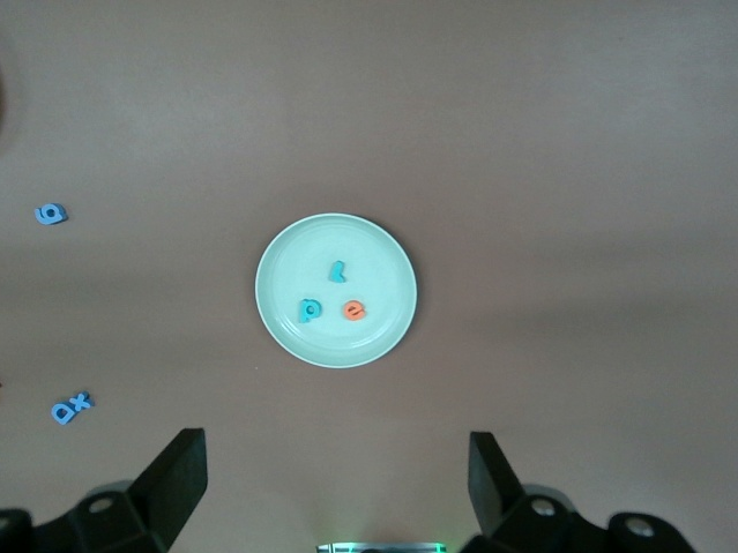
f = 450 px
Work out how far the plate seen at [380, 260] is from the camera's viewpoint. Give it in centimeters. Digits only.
55.4

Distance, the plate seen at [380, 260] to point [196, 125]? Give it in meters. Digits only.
0.272

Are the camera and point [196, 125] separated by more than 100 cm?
no

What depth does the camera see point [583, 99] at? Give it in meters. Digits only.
0.497

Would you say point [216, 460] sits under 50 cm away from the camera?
no

